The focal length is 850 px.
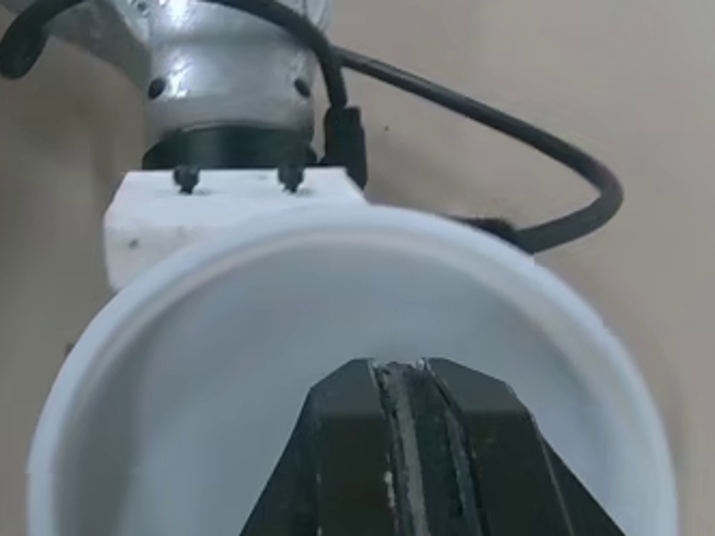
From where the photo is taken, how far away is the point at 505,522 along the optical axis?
63 millimetres

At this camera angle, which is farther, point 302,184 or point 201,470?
point 302,184

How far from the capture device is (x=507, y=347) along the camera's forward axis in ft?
0.310

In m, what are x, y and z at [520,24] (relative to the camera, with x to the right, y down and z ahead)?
(0.059, -0.089, 0.314)

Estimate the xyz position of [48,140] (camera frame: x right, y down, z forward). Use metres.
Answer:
(-0.097, -0.040, 0.264)

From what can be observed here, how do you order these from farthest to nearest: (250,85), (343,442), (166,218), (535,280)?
(250,85), (166,218), (535,280), (343,442)

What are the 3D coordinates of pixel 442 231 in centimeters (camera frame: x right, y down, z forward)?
(0.9, -0.4, 9.3)

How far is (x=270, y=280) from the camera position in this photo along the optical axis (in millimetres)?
98

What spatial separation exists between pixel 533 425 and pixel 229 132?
0.148m

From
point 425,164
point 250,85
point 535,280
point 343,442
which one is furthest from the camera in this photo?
point 425,164

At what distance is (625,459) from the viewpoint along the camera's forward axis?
0.095 meters

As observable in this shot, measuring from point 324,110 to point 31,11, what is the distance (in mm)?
83

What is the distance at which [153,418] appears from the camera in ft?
0.314

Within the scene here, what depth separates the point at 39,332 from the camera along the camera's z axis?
0.779 feet

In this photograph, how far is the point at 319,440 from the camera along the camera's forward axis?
7.0 cm

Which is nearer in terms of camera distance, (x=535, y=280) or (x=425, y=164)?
(x=535, y=280)

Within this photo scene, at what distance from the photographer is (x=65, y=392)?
91 millimetres

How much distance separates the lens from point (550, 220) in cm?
27.5

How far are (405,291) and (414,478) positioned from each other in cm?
3.1

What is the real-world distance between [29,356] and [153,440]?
0.155 meters

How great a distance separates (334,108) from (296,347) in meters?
0.134

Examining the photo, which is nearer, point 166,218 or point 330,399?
point 330,399
